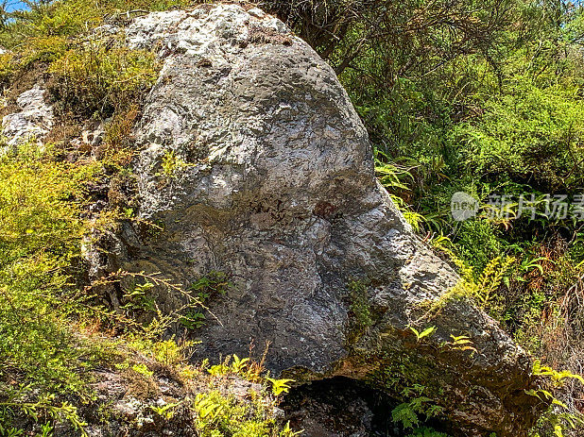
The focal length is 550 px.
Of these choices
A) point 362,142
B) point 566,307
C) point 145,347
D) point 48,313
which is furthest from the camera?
point 566,307

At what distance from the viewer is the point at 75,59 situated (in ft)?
13.3

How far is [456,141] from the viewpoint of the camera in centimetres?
597

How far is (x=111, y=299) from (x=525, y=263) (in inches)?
156

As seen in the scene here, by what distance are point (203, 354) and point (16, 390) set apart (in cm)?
174

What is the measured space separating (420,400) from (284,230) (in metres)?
1.67

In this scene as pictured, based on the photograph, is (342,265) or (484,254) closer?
(342,265)

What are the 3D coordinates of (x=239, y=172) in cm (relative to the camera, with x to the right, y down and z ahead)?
(-35, -31, 365)

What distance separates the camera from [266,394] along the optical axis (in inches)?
150

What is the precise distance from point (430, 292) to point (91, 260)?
7.78 ft

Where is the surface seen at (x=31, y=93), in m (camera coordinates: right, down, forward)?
(-2.01, -0.97, 4.21)

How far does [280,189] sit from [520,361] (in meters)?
2.23

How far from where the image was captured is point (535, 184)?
5.86 m

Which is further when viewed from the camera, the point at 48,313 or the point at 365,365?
the point at 365,365

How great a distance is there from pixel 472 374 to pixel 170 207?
2479 millimetres

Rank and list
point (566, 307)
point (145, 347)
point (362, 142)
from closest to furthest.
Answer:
point (145, 347), point (362, 142), point (566, 307)

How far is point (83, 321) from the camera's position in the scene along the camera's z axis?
3.28m

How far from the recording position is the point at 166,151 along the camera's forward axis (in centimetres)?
367

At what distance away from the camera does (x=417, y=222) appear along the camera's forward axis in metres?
4.94

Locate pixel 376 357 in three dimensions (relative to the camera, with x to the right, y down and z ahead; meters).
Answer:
(0.62, 1.01, 4.07)

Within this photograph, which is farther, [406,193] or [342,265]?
[406,193]

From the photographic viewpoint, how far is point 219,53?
3.90 meters

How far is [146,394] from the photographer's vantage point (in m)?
2.92
